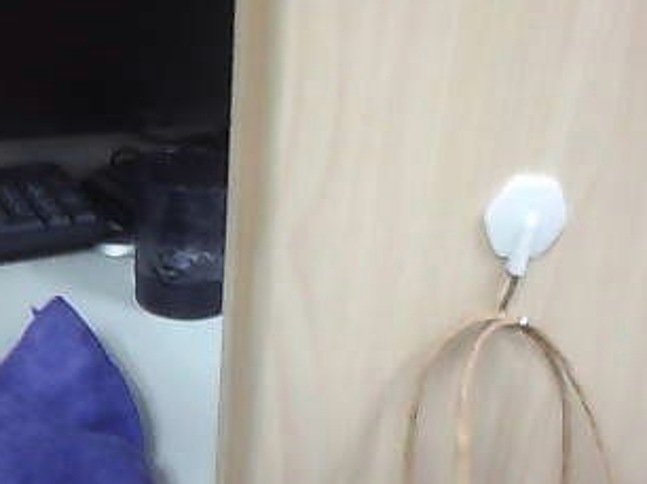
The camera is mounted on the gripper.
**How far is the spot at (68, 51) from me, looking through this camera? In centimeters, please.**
70.8 cm.

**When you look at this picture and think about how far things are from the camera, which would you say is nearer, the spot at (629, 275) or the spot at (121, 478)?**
The spot at (629, 275) is in front.

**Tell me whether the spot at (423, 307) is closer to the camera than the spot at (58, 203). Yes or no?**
Yes.

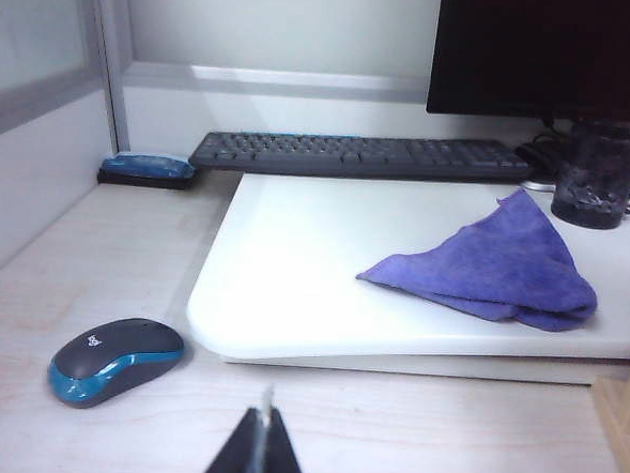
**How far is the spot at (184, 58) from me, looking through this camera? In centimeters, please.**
74.2 cm.

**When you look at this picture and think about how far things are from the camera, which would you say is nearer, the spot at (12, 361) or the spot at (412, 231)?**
The spot at (12, 361) is in front.

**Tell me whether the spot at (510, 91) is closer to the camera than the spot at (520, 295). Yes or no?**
No.

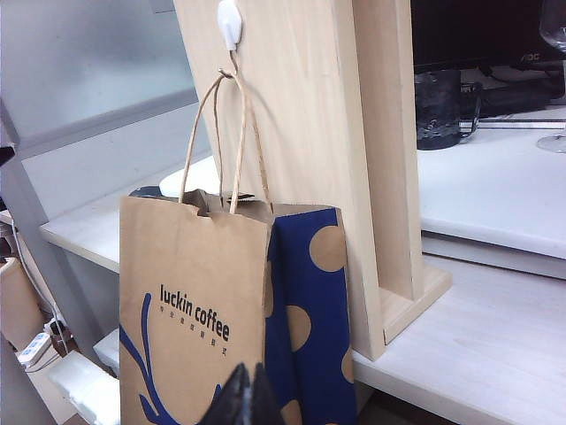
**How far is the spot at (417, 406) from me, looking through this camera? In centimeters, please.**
32.3 cm.

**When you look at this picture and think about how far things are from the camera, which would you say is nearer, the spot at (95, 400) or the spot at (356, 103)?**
The spot at (356, 103) is in front.

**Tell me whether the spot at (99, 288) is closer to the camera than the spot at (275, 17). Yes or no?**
No.

